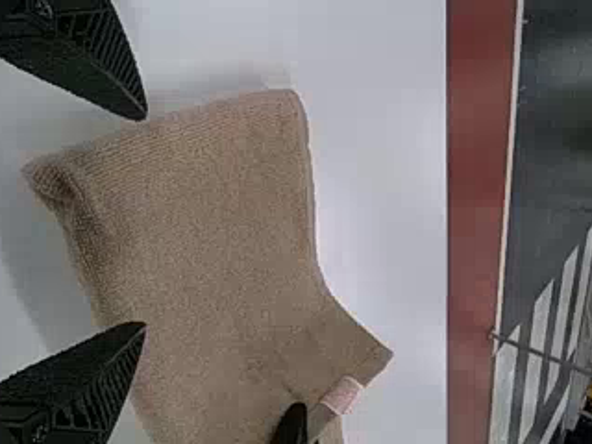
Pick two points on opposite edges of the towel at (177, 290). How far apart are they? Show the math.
Actual span ≈ 16.1 cm
Edges: (96, 320), (314, 242)
Apparent span = sqrt((314 - 96)^2 + (320 - 242)^2) = 232 px
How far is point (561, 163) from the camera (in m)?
3.640
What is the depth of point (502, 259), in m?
3.058
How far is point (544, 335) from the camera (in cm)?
443.8
